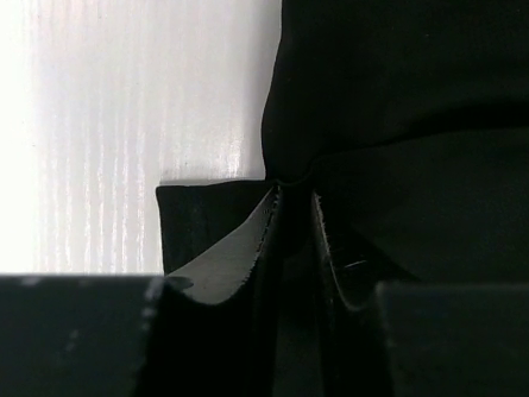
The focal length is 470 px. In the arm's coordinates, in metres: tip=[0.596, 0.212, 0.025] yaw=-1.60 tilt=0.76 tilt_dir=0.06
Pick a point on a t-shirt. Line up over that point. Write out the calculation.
T-shirt: at (452, 90)
Where the gripper would land: (298, 193)
Gap right in the picture ≈ 0.046 m
Gap up in the picture ≈ 0.033 m
Picture right, in the arm's axes = (cos(yaw), sin(yaw)) = (cos(-1.60), sin(-1.60)) = (-0.029, -1.000)
Picture up, in the arm's axes = (-sin(yaw), cos(yaw)) = (1.000, -0.029)
Move = gap right * picture right + gap up * picture up = 0.046 * (-0.029, -1.000) + 0.033 * (1.000, -0.029) = (0.032, -0.047) m
New position = tip + move = (0.596, 0.212) + (0.032, -0.047) = (0.628, 0.165) m
Length of the move = sqrt(0.032^2 + (-0.047)^2) = 0.057 m
Lined up before moving (within 0.02 m)? 0.057 >= 0.02, so no
